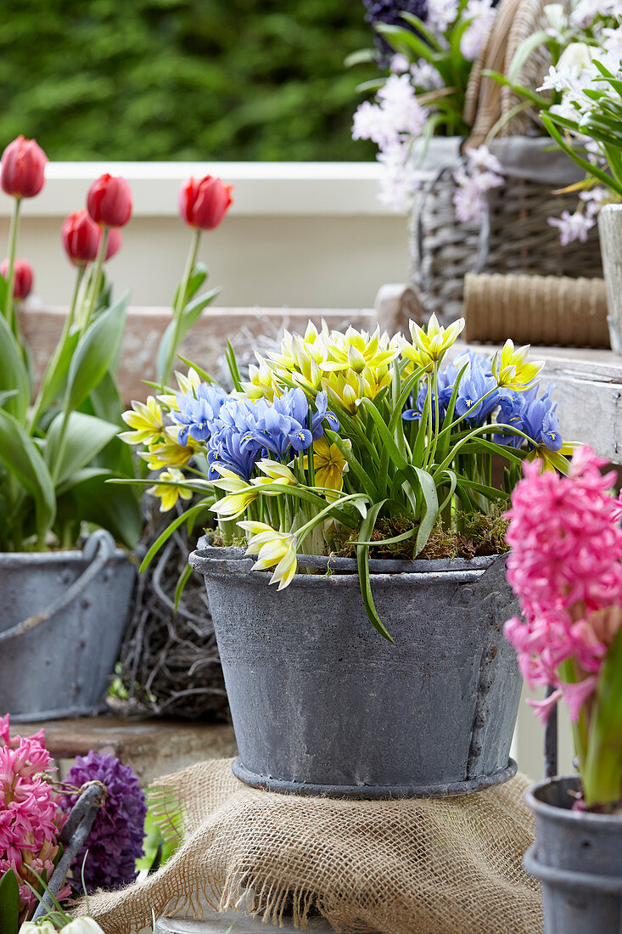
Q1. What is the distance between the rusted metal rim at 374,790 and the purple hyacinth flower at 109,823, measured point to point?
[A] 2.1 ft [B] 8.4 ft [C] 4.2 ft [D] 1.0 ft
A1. D

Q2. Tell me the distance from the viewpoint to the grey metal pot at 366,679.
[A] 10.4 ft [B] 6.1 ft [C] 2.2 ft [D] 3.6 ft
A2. D

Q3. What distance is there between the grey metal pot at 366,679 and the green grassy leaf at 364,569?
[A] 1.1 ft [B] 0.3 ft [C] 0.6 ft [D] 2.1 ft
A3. B

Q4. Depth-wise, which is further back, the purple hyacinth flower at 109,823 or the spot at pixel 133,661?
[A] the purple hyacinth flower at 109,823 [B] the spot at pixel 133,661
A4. B

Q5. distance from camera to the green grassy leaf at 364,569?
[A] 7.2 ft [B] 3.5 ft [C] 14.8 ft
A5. B

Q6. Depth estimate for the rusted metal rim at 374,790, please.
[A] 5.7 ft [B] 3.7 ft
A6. B

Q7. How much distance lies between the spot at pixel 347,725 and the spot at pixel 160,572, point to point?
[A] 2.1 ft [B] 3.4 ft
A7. A

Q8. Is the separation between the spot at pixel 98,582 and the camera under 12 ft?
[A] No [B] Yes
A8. B

